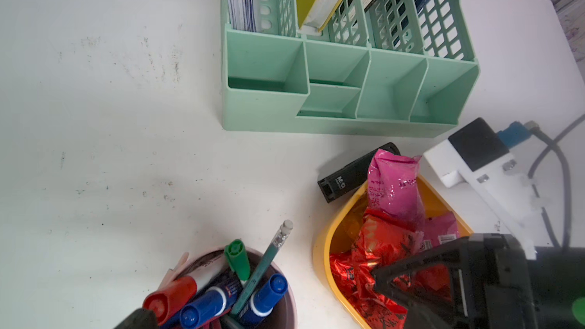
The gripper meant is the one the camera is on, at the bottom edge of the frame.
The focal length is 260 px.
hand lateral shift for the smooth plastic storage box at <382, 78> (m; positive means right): 0.135
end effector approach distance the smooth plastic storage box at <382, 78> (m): 0.309
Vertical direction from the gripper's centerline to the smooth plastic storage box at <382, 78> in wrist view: up
